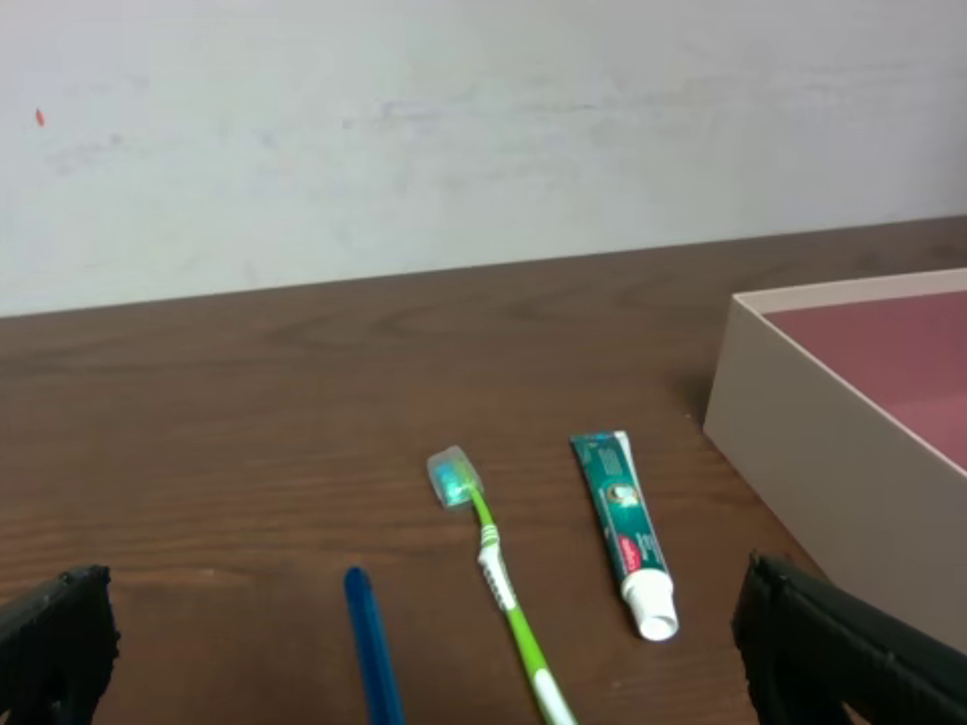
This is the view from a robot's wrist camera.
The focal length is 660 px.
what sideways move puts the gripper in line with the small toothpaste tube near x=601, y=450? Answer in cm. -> In the left-right direction, the small toothpaste tube near x=601, y=450 is displaced from the claw by 10.6 centimetres to the right.
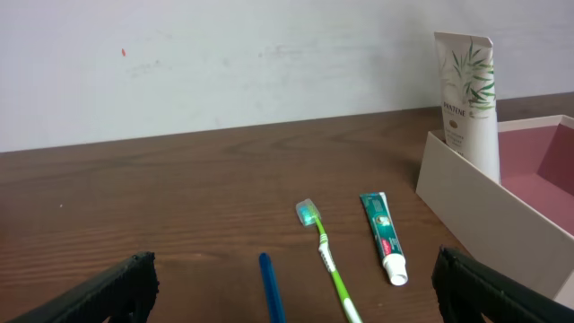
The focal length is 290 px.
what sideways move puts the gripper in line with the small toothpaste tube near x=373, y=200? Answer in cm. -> In the left-right direction, the small toothpaste tube near x=373, y=200 is displaced from the claw by 10.6 centimetres to the right.
